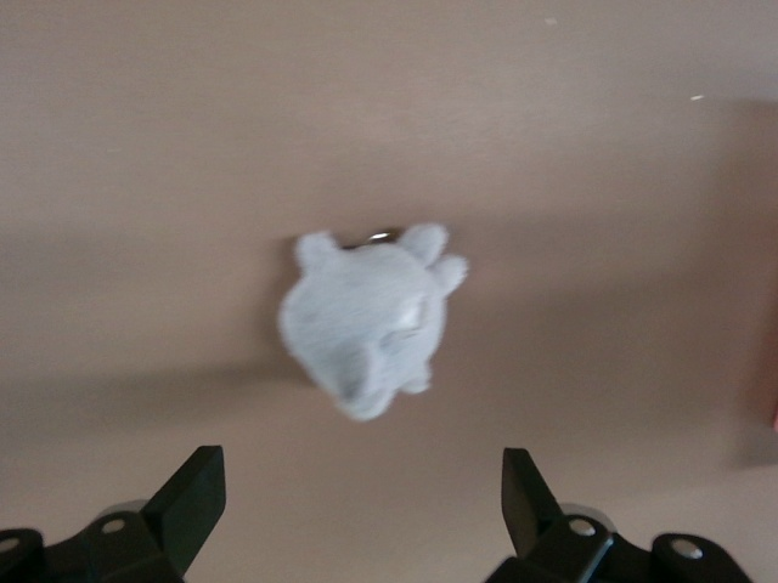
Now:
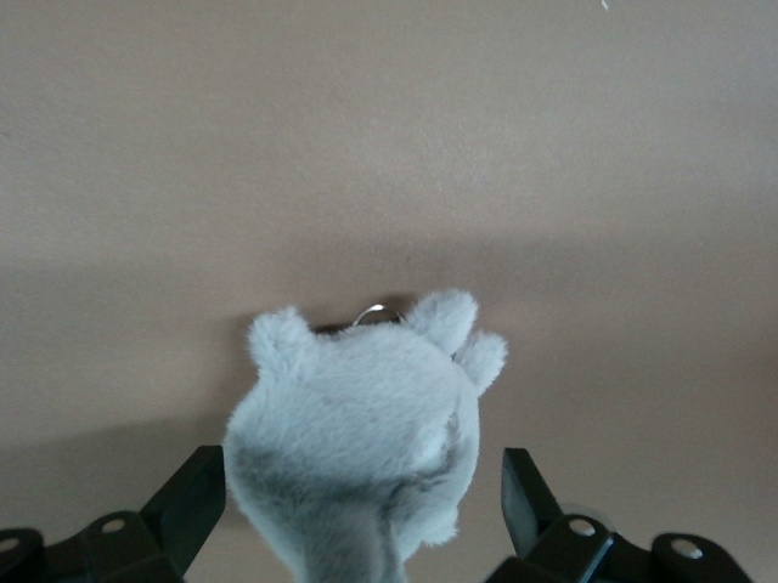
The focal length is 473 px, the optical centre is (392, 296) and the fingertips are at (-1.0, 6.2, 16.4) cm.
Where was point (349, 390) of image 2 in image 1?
[362, 279]
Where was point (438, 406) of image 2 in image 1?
[416, 290]
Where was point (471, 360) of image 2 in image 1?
[440, 271]
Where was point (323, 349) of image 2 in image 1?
[345, 256]
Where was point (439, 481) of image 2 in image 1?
[413, 334]
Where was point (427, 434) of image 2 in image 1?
[408, 304]
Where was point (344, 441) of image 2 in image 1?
[358, 307]
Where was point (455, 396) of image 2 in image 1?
[426, 288]
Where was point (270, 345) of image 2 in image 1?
[311, 253]
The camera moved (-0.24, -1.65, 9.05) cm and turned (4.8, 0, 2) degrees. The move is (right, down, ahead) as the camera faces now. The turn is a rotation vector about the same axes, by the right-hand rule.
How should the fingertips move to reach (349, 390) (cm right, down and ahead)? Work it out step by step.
Same point in image 1: (362, 279)
Lens distortion: small
Corrected for the turn = (362, 279) rotated by (-4.8, 0, -2) degrees = (362, 320)
Shift in y = 320 - 390 = -70 px
Pixels from centre = 320 - 296 = 24 px
Depth = (focal length · move down - pixels from centre · move ahead) / shift = (473 · (-1.65) - 24 · 9.05) / (-70) = (-780.45 - 217.2) / (-70) = -997.65 / (-70) = 14.3 cm
Right of the camera = (x - centre x) · depth / focal length = (349 - 392) · 14.3 / 473 = -1.3 cm
Down from the camera = (y - centre y) · depth / focal length = (390 - 296) · 14.3 / 473 = 2.8 cm
Offset = (right, down, depth) - fingertips = (-1.3, 2.8, 14.3) - (-1.0, 6.2, 16.4) = (-0.3, -3.4, -2.1) cm
Between the fingers? no
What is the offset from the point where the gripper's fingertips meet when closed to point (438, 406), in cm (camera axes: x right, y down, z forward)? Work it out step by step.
Same point in image 1: (416, 290)
Lens distortion: small
Corrected for the turn = (416, 290) rotated by (-4.8, 0, -2) degrees = (417, 329)
Shift in y = 329 - 406 = -77 px
Pixels from centre = 329 - 296 = 33 px
Depth = (focal length · move down - pixels from centre · move ahead) / shift = (473 · (-1.65) - 33 · 9.05) / (-77) = (-780.45 - 298.65) / (-77) = -1079.1 / (-77) = 14.0 cm
Right of the camera = (x - centre x) · depth / focal length = (438 - 392) · 14.0 / 473 = 1.4 cm
Down from the camera = (y - centre y) · depth / focal length = (406 - 296) · 14.0 / 473 = 3.3 cm
Offset = (right, down, depth) - fingertips = (1.4, 3.3, 14.0) - (-1.0, 6.2, 16.4) = (2.4, -2.9, -2.4) cm
Between the fingers? no
